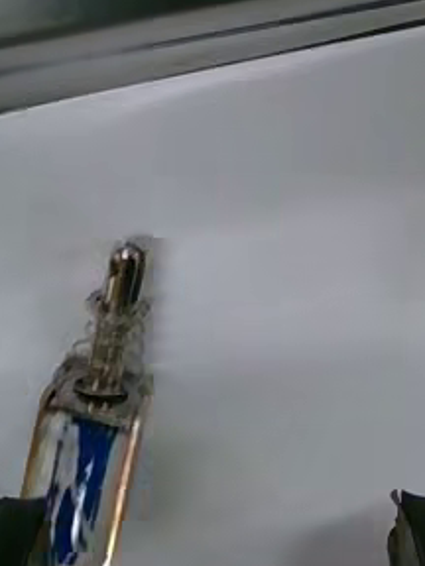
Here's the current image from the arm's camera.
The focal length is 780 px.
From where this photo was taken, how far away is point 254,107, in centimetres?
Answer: 11.4 cm from the camera.
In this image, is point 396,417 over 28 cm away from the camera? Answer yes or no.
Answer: No.
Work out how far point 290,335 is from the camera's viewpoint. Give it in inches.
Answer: 5.1 in or so.
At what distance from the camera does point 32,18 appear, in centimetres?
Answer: Looks like 8.0 cm.
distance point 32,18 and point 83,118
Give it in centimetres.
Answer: It's about 3.2 cm.
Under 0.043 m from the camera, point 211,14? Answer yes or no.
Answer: No.
